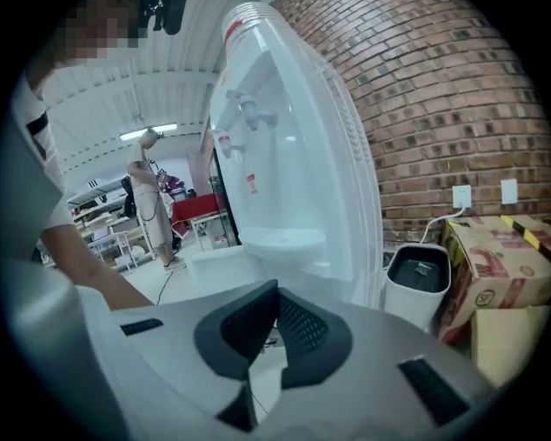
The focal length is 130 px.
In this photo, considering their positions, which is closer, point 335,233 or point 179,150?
point 335,233

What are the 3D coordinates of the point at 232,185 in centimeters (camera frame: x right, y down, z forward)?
(-10.9, -8.8, 31.5)

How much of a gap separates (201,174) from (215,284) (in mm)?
4098

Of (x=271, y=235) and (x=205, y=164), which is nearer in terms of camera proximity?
(x=271, y=235)

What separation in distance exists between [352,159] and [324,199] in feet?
0.246

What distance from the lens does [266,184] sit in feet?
0.790

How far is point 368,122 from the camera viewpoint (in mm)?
426

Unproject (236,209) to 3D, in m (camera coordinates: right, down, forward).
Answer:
(-0.100, -0.029, 0.329)

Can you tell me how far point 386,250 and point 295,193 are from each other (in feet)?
2.132

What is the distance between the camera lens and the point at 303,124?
0.123 m

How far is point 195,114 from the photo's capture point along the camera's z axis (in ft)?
7.150

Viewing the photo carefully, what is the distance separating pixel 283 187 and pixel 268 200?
5.1 centimetres

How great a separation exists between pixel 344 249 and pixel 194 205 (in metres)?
1.390

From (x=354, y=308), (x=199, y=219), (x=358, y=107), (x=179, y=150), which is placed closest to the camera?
(x=354, y=308)

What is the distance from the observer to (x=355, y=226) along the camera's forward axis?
139 mm

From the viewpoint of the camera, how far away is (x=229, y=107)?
0.677 ft

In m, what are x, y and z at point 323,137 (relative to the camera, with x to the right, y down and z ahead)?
(0.049, -0.084, 0.115)

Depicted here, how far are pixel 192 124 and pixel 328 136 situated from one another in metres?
3.893

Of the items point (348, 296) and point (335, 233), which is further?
point (348, 296)

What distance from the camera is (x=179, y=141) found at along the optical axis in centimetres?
268.2

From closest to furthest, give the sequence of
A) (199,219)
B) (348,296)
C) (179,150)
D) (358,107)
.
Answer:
1. (348,296)
2. (358,107)
3. (199,219)
4. (179,150)

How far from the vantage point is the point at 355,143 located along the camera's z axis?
0.171 metres

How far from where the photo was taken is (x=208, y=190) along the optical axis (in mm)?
3462
